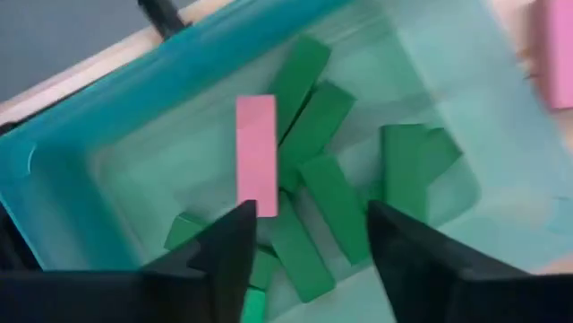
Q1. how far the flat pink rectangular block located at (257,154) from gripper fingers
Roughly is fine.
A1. 71 mm.

